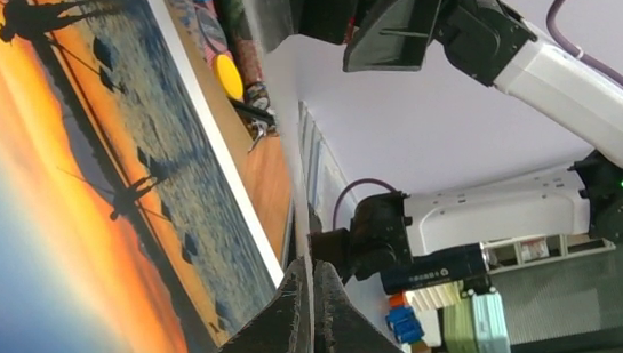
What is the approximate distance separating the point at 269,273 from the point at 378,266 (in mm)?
176

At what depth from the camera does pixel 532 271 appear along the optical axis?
14.549 ft

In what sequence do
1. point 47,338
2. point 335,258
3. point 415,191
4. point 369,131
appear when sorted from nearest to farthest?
1. point 47,338
2. point 335,258
3. point 369,131
4. point 415,191

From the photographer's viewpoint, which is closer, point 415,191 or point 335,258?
point 335,258

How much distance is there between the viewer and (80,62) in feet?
1.031

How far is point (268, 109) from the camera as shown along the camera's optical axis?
0.596 metres

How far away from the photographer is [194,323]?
0.357 m

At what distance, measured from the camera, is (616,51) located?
76.3cm

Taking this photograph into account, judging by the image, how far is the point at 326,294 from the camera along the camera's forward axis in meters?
0.109

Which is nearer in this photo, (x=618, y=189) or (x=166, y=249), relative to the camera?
(x=166, y=249)

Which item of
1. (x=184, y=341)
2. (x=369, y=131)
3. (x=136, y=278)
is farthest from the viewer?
(x=369, y=131)

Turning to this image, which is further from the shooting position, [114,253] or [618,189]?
[618,189]

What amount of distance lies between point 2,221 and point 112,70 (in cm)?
12.9

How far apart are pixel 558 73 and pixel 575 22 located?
0.365 m

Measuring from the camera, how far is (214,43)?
52.7 cm

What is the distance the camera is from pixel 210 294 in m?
0.379

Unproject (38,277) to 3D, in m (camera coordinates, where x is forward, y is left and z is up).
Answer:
(0.261, 0.146, -0.054)

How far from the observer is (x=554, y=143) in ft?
2.910

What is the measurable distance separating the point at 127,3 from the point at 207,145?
11.8 cm

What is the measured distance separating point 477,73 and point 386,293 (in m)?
0.645

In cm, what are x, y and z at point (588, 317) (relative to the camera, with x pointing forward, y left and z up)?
(407.4, -235.0, -119.2)

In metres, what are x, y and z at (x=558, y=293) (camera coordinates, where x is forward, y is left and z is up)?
(4.241, -2.170, -1.024)

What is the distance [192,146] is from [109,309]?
5.73 inches
